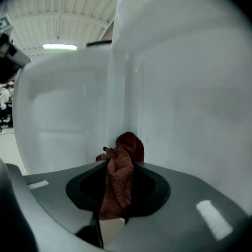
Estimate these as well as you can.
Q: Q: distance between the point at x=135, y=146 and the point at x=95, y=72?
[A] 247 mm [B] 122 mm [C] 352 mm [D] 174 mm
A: D
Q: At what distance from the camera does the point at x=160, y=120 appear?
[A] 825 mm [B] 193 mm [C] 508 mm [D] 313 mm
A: B
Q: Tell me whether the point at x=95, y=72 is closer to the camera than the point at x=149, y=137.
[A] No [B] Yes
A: B
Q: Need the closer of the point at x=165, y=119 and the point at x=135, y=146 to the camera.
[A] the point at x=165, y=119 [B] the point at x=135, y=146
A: B
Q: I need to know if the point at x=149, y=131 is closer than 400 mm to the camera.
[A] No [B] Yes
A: B
